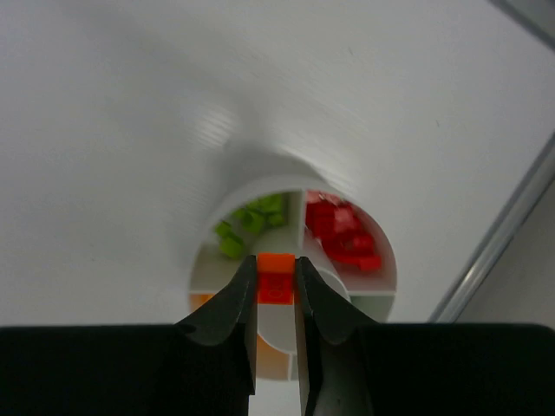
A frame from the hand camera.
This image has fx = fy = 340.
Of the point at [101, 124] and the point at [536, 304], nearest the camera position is the point at [101, 124].
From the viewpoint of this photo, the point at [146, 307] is 32.5 cm away.
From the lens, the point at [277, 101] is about 29.1 cm away.
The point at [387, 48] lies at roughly 29.0 cm from the camera.
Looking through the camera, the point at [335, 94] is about 29.5 cm away.
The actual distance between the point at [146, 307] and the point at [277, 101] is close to 22.7 cm.
